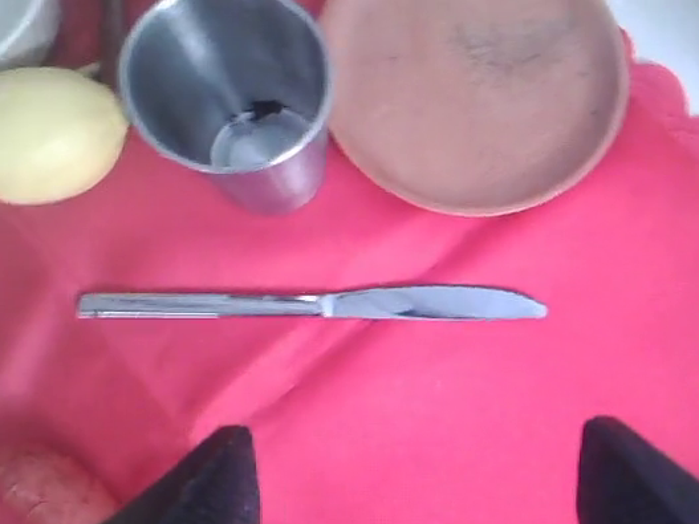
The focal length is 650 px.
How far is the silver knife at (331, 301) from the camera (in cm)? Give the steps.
Physical size ≈ 21.3 cm
Edge pixels: (77, 301), (539, 301)
Size in the image = 539 - 77 = 462 px
Depth = focal length * physical size / size in the image = 650 * 21.3 / 462 = 30.0 cm
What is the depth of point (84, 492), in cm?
27.2
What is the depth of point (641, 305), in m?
0.310
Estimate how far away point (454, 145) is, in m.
0.321
